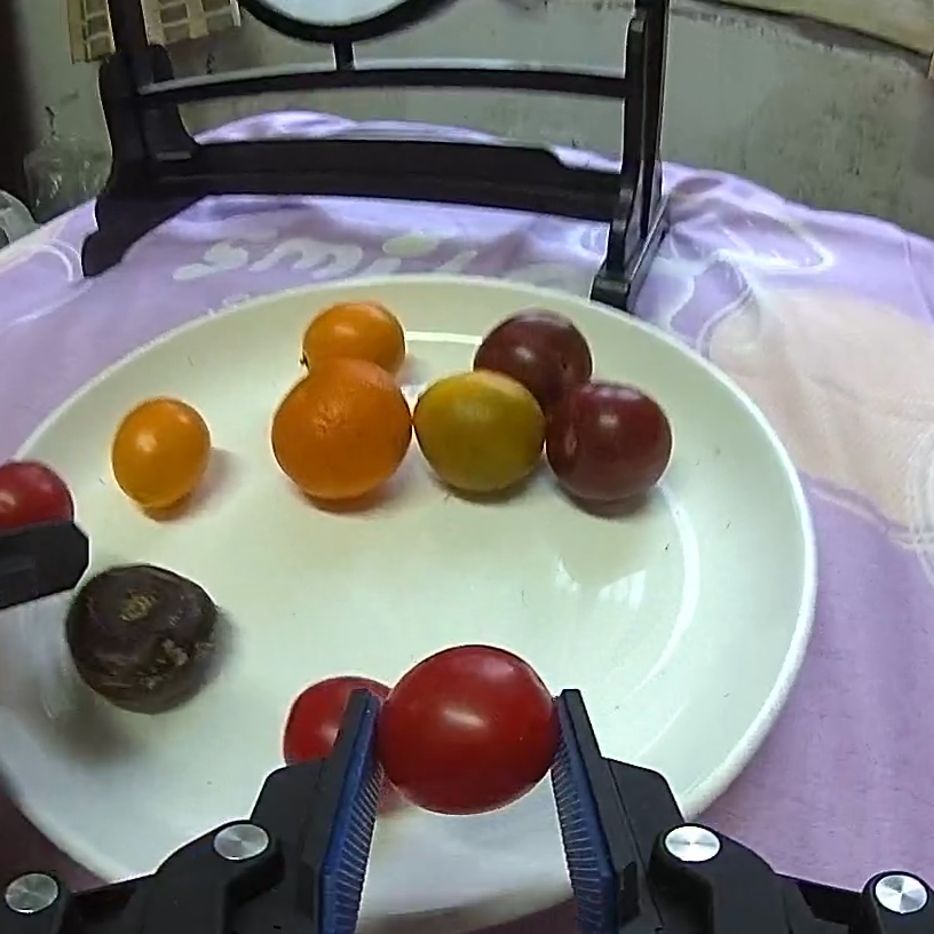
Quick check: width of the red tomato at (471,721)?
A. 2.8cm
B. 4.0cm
A.
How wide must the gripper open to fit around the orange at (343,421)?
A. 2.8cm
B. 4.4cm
B.
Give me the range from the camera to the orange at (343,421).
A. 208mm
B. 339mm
A.
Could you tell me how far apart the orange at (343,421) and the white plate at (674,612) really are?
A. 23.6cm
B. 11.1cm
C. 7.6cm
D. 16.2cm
B.
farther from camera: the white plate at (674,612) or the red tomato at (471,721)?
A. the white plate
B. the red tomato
A.
